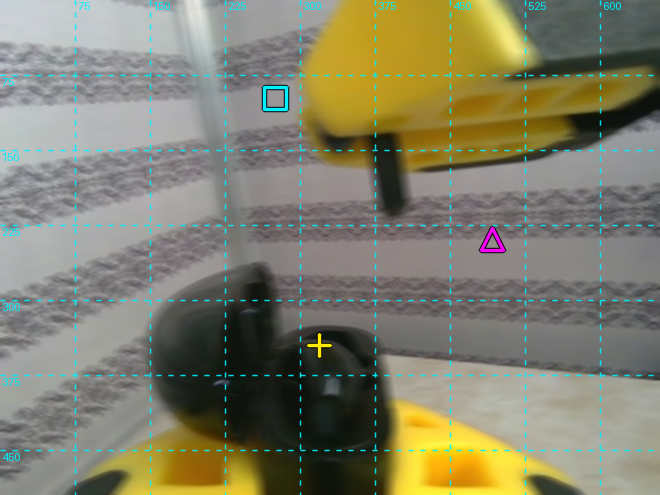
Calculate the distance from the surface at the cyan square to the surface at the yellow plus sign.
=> 729 millimeters
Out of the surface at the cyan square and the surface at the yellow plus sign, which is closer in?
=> The surface at the yellow plus sign
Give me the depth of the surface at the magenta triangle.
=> 669 millimeters
